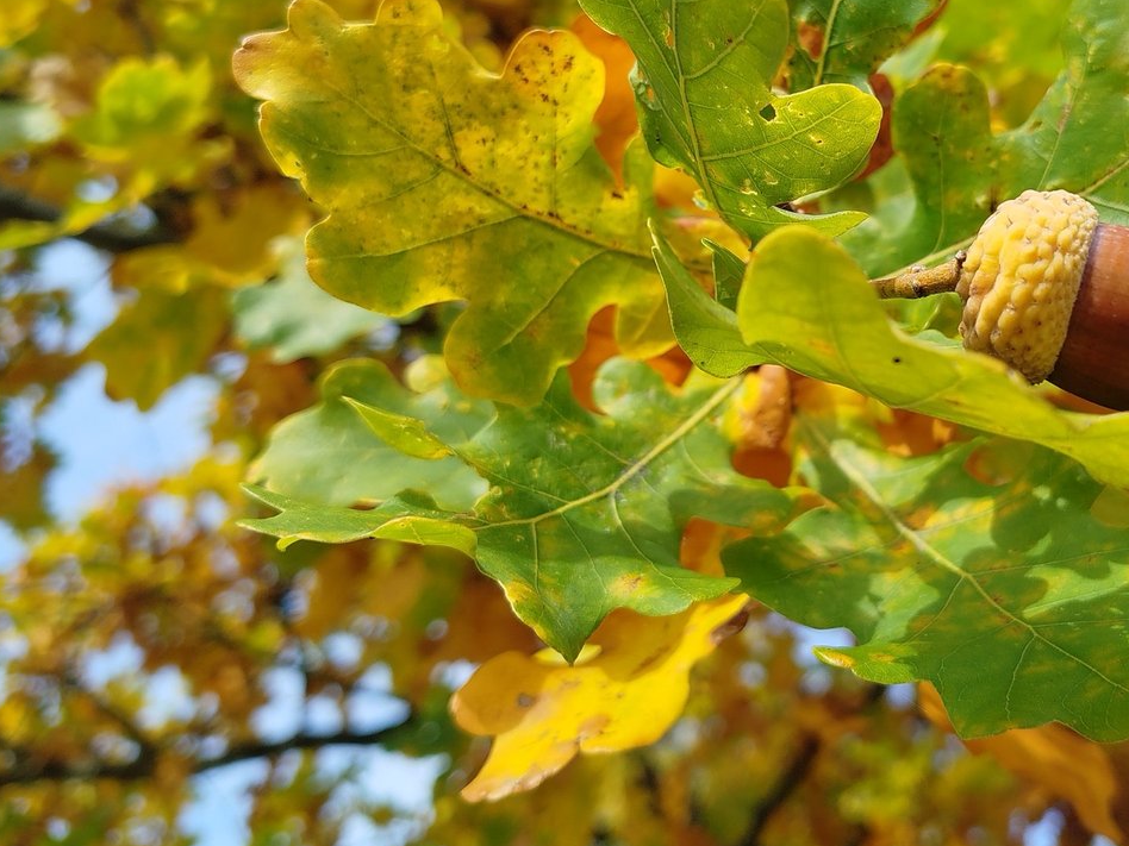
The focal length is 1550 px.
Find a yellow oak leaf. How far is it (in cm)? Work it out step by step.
Location: (586, 695)
Opposite edges: (465, 790), (743, 603)
Span in pixels = sqrt((743 - 465)^2 + (790 - 603)^2) = 335 px
Actual span: about 3.4 cm
Distance from the camera = focal length * actual span / span in pixels = 1550 * 3.4 / 335 = 15.7 cm
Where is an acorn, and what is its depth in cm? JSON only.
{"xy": [1101, 308], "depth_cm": 13.8}
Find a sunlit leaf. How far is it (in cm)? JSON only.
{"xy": [992, 588], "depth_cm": 14.8}
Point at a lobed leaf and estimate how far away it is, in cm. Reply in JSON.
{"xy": [909, 365], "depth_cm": 12.4}
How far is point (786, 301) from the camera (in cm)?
12.3
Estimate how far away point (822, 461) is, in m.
0.17
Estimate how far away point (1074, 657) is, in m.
0.14
